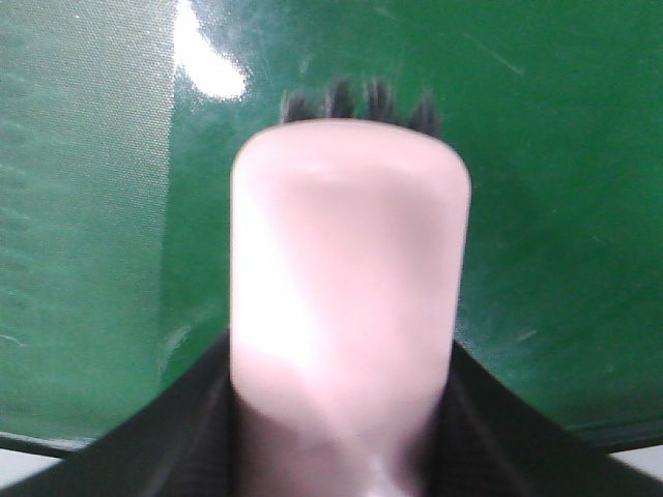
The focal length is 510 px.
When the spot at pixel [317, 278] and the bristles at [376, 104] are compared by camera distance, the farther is the bristles at [376, 104].
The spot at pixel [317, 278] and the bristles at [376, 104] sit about 13.1 cm from each other.
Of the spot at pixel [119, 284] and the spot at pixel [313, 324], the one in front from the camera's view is the spot at pixel [313, 324].
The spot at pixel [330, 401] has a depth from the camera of 9.2 cm.
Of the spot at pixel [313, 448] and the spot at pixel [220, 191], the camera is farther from the spot at pixel [220, 191].
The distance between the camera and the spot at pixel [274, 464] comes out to 9.4 cm.
